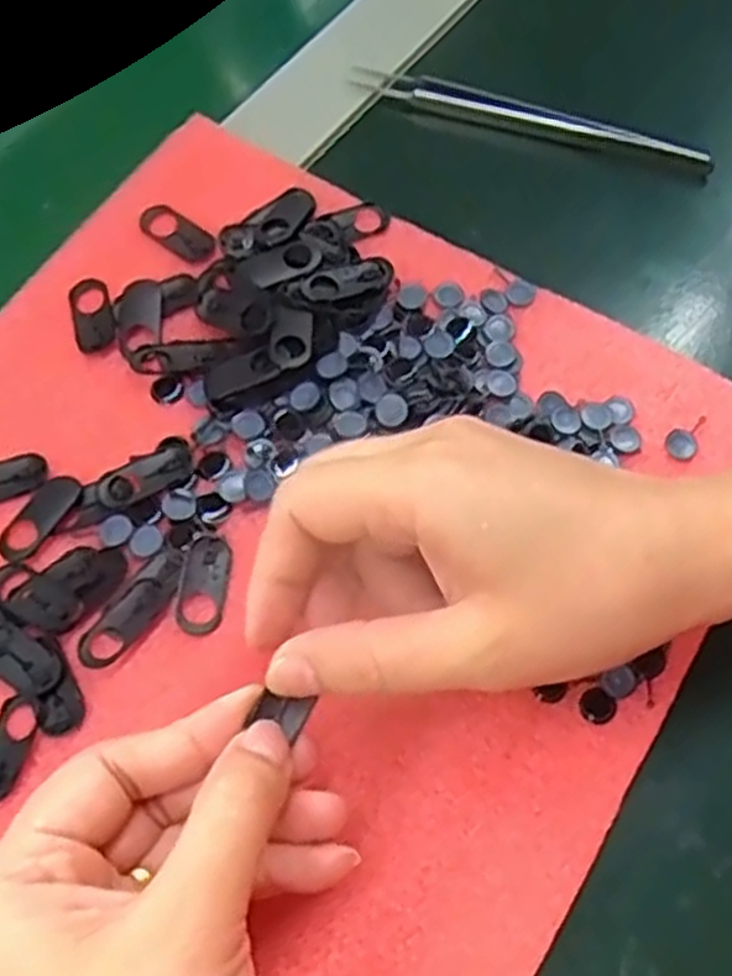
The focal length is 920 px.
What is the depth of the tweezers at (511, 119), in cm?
37.9
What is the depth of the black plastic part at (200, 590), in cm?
28.8
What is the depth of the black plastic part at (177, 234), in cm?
34.2
